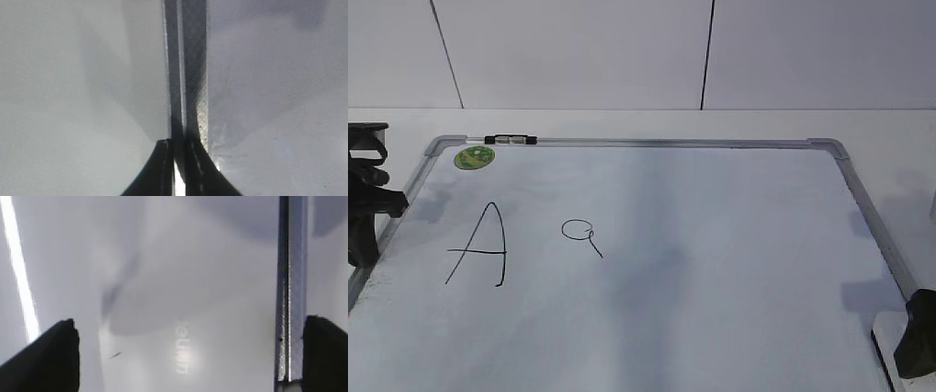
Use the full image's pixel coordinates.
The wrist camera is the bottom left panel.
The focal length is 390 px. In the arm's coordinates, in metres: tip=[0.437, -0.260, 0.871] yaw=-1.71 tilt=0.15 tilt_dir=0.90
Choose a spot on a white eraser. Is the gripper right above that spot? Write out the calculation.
White eraser: at (190, 300)
Spot straight below the gripper: (199, 291)
Error right in the image ≈ -0.003 m
Error up in the image ≈ -0.005 m
Image right, in the arm's axes = (cos(yaw), sin(yaw)) = (cos(-1.71), sin(-1.71)) = (-0.139, -0.990)
Image up, in the arm's axes = (-sin(yaw), cos(yaw)) = (0.990, -0.139)
Move = error right × image right + error up × image up = -0.003 × (-0.139, -0.990) + (-0.005) × (0.990, -0.139) = (-0.005, 0.004) m
Goal = tip + move = (0.437, -0.260) + (-0.005, 0.004) = (0.432, -0.256) m
Length of the move = √((-0.005)² + 0.004²) = 0.006 m
Lined up (within 0.02 m)? 0.006 < 0.02, so yes
